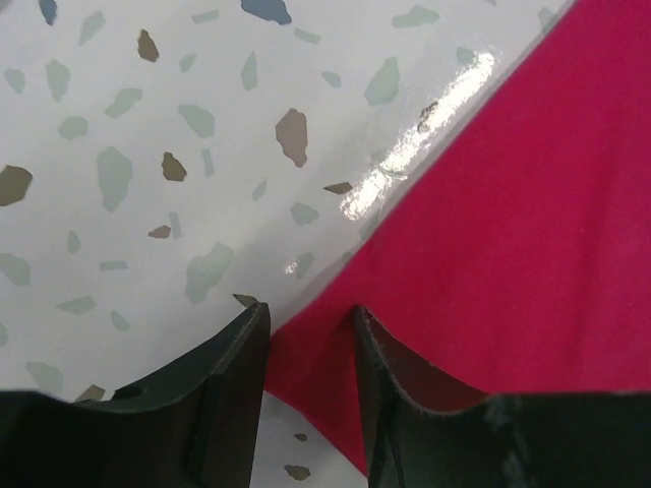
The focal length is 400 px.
In this image, the depth of the spot at (x=251, y=399) is roughly 4.4 inches.
The range from the camera to the spot at (x=332, y=405) is 6.1 inches.
The depth of the spot at (x=239, y=145) is 6.1 inches.
